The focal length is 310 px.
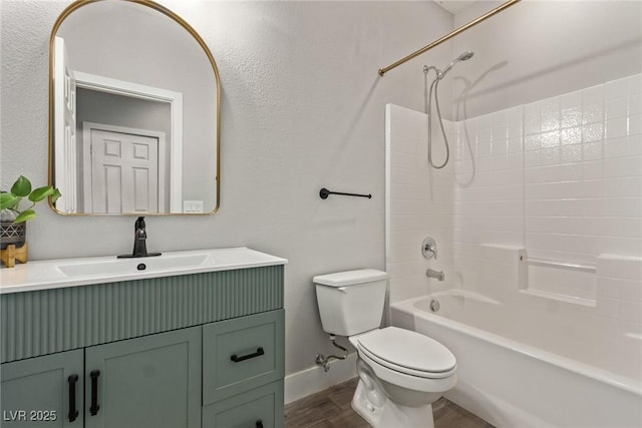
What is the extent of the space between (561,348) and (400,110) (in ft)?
5.98

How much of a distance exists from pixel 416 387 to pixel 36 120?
183cm

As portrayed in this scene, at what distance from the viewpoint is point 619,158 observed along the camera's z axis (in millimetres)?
1801

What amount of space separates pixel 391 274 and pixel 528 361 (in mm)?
911

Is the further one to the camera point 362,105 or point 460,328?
point 362,105

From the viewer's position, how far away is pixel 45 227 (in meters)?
1.23

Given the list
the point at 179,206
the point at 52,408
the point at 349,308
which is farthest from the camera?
the point at 349,308

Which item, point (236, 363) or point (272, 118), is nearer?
point (236, 363)

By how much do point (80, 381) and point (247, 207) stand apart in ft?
3.16

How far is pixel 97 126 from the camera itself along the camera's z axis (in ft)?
4.37

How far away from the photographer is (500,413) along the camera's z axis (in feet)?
5.20

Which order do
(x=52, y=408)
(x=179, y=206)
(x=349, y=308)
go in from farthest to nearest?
1. (x=349, y=308)
2. (x=179, y=206)
3. (x=52, y=408)

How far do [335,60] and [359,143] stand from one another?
1.78 ft

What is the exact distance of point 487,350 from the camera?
1.62m

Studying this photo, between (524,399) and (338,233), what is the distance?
1.25 meters

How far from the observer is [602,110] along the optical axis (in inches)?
73.5

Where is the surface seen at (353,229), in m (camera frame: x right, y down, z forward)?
(0.22, 0.10, 2.08)

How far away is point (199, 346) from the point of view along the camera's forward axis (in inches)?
44.2

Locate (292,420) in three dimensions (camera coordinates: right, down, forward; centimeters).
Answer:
(-15, 108, 165)

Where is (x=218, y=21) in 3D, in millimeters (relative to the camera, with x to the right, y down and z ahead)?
(-516, -966, 1579)

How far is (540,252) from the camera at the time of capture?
7.03 feet

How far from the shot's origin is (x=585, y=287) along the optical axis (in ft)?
6.28

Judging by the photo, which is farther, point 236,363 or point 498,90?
point 498,90
